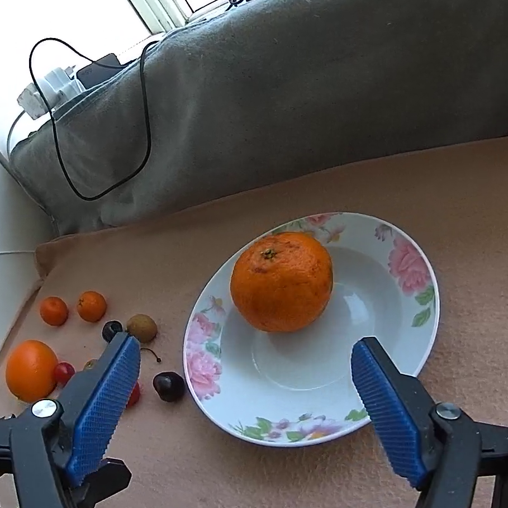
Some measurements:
Judging by the image, how wide do you think the large orange located at (282, 279) is? Round it.
0.07 m.

Which one is less deep in the scene, the white floral plate located at (279, 390) or the medium orange located at (52, 309)?
The white floral plate.

depth of the large orange located at (282, 279)
Round it.
0.21 m.

